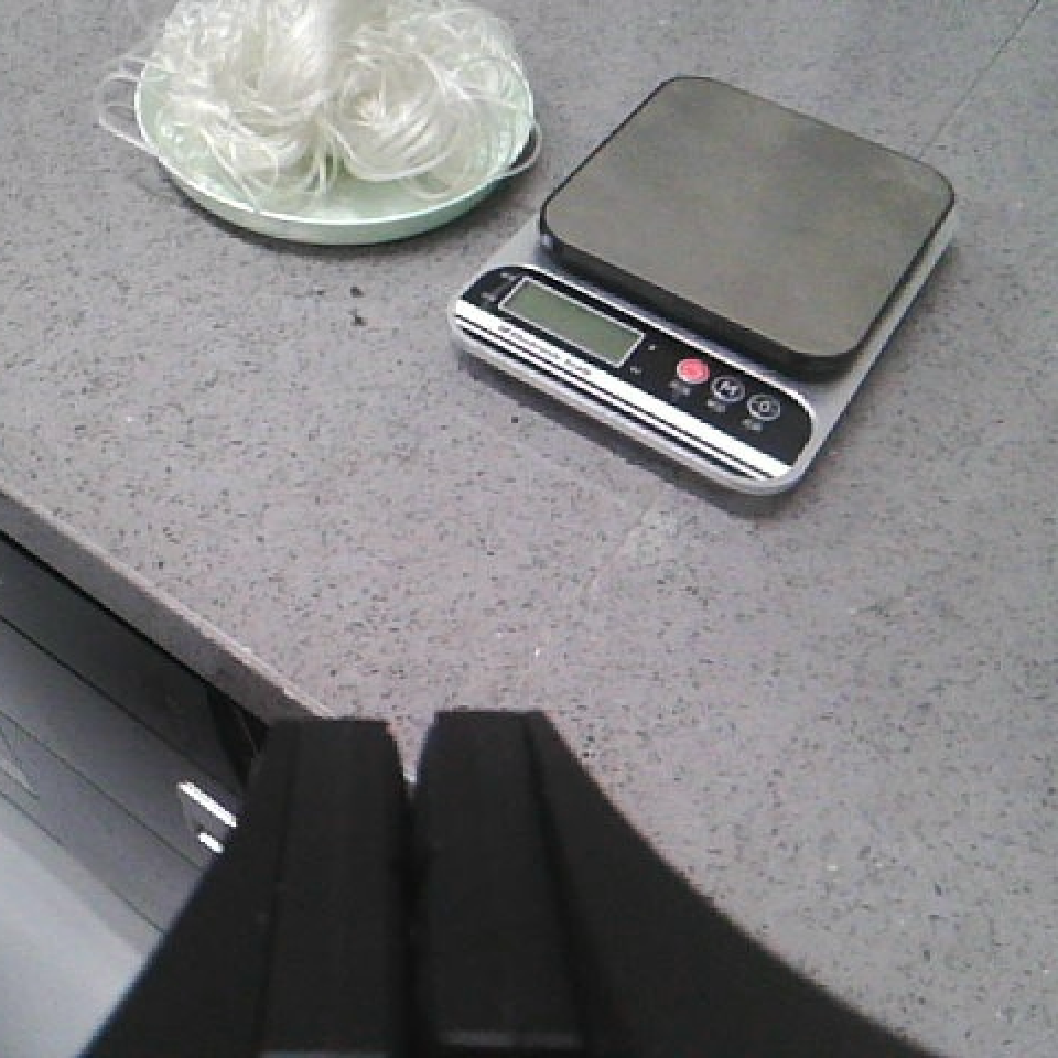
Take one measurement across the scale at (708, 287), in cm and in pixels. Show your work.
Real span ~ 14.1 cm
Edges: (560, 187), (878, 354)
Span in pixels = sqrt((878 - 560)**2 + (354 - 187)**2) = 359 px
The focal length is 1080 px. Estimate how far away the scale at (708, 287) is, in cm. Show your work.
Depth = focal length * real span / span in pixels = 1080 * 14.1 / 359 = 42.4 cm
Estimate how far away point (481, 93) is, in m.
0.474
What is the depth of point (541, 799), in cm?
9.6
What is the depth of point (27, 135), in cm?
51.4
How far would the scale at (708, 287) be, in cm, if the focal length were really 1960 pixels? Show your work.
Depth = focal length * real span / span in pixels = 1960 * 14.1 / 359 = 77.0 cm
